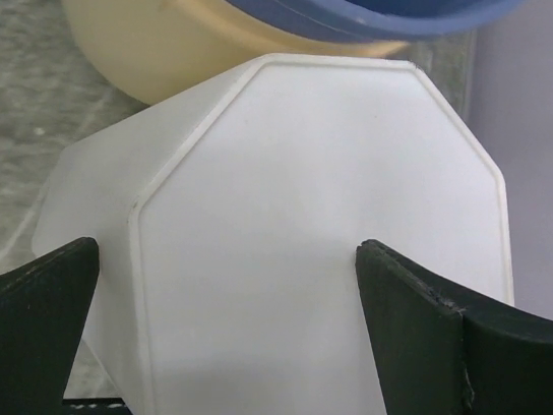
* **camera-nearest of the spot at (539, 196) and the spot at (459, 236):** the spot at (459, 236)
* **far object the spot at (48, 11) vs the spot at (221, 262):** the spot at (48, 11)
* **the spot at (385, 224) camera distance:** 0.16 meters
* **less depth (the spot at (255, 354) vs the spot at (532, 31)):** the spot at (255, 354)
